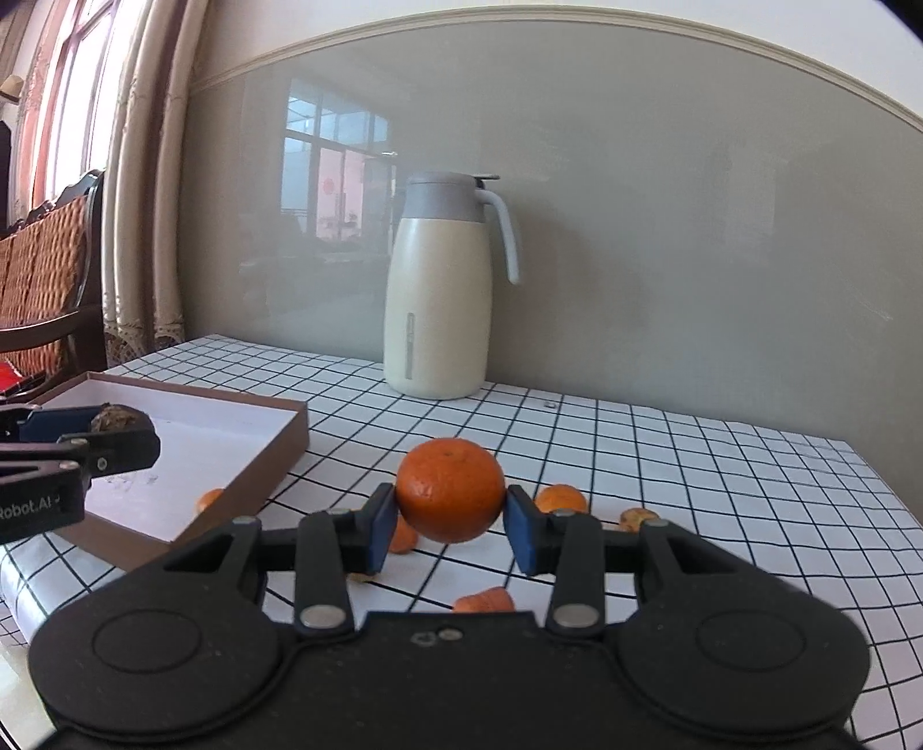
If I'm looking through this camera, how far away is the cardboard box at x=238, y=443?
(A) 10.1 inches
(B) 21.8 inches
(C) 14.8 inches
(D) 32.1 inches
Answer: C
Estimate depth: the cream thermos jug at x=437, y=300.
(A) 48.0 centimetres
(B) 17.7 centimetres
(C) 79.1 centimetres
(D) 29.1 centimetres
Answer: A
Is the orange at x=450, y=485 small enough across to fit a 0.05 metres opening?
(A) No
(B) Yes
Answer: B
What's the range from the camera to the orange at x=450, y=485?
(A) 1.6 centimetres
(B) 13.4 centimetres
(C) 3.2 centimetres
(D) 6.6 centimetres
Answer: B
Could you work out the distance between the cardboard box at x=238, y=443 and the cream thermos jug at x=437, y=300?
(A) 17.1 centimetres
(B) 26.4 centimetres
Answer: B
